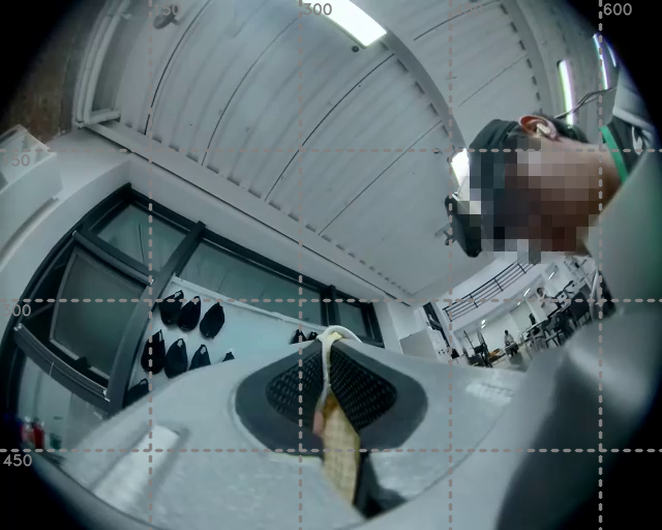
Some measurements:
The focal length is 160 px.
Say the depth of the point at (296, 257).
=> About 1.69 m.
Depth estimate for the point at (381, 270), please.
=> About 2.48 m.
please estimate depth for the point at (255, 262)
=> About 1.59 m.
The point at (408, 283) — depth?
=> About 2.88 m.
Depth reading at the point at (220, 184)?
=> About 1.21 m.
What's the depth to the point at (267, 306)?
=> About 1.48 m.
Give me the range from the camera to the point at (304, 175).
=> About 1.35 m.
